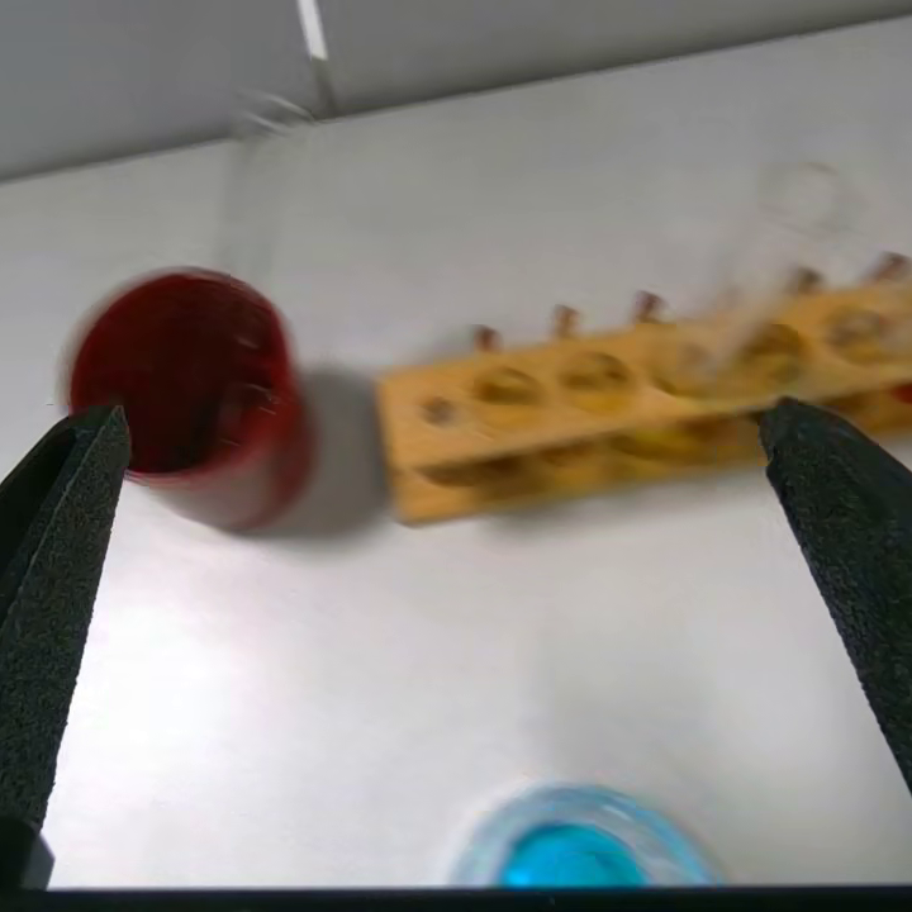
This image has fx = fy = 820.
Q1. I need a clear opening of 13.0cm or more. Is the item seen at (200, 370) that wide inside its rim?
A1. No

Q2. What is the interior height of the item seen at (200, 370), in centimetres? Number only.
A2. 8.7

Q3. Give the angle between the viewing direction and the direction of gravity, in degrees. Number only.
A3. 18

